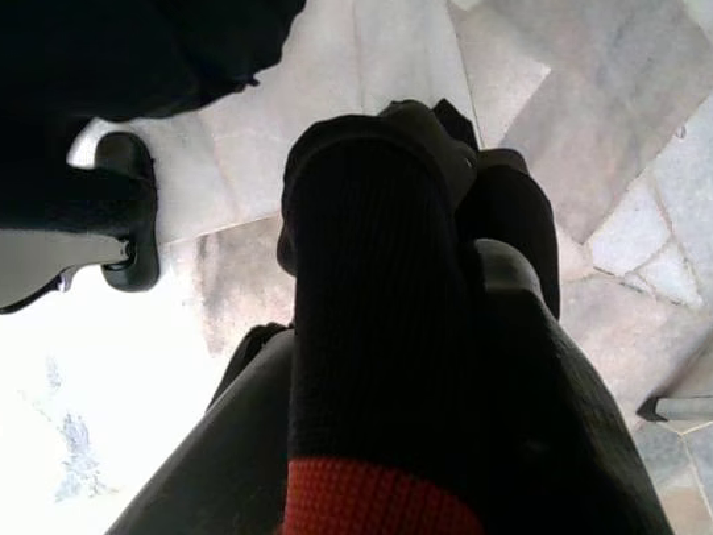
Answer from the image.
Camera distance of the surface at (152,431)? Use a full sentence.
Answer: The camera sees the surface at (152,431) at a depth of 28.7 in.
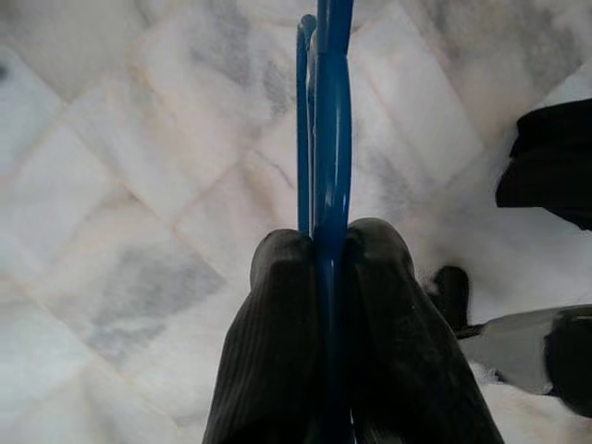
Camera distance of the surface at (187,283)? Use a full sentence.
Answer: The camera sees the surface at (187,283) at a depth of 25.9 in.
